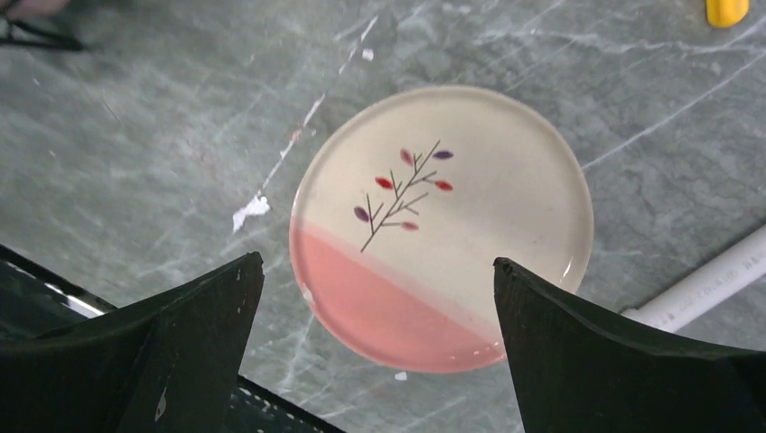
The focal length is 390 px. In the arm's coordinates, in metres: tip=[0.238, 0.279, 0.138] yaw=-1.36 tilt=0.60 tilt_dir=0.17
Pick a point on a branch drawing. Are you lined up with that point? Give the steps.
Branch drawing: pixel (400, 187)
Going straight down, the gripper lands at: (378, 195)
Gap right in the image ~ 0.015 m
Gap up in the image ~ 0.006 m
Image right, in the arm's axes = (cos(yaw), sin(yaw)) = (cos(-1.36), sin(-1.36)) = (0.209, -0.978)
Image up, in the arm's axes = (-sin(yaw), cos(yaw)) = (0.978, 0.209)
Move = gap right * image right + gap up * image up = 0.015 * (0.209, -0.978) + 0.006 * (0.978, 0.209) = (0.009, -0.013) m
Target = tip + move = (0.238, 0.279) + (0.009, -0.013) = (0.247, 0.266) m
Length of the move = sqrt(0.009**2 + (-0.013)**2) = 0.016 m
Lined up (within 0.02 m)? 0.016 < 0.02, so yes
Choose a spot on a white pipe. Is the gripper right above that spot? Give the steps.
White pipe: pixel (735, 268)
Going straight down, the gripper lands at: (378, 195)
Gap right in the image ~ 0.252 m
Gap up in the image ~ -0.052 m
Image right, in the arm's axes = (cos(yaw), sin(yaw)) = (cos(-1.36), sin(-1.36)) = (0.209, -0.978)
Image up, in the arm's axes = (-sin(yaw), cos(yaw)) = (0.978, 0.209)
Move = gap right * image right + gap up * image up = 0.252 * (0.209, -0.978) + (-0.052) * (0.978, 0.209) = (0.002, -0.257) m
Target = tip + move = (0.238, 0.279) + (0.002, -0.257) = (0.240, 0.022) m
Length of the move = sqrt(0.002**2 + (-0.257)**2) = 0.257 m
Lined up (within 0.02 m)? 0.257 >= 0.02, so no
